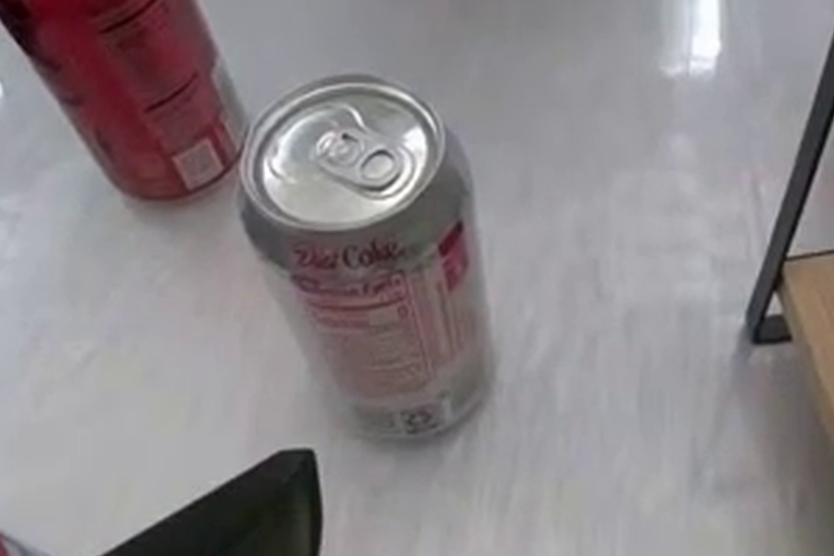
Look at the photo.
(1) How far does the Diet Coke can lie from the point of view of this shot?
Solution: about 23.1 cm
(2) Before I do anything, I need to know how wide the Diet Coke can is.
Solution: about 5.3 cm
